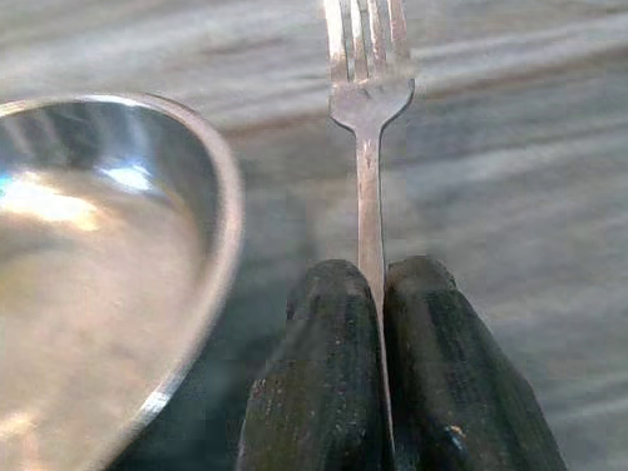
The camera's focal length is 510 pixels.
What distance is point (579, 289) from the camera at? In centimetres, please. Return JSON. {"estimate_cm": 12.8}
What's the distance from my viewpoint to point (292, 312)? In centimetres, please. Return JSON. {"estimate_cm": 8.5}
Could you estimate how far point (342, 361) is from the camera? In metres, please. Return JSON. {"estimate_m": 0.065}
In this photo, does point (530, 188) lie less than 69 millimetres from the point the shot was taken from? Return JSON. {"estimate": false}
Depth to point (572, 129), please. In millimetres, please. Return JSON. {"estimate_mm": 171}
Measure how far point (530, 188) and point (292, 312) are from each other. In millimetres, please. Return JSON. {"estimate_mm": 103}
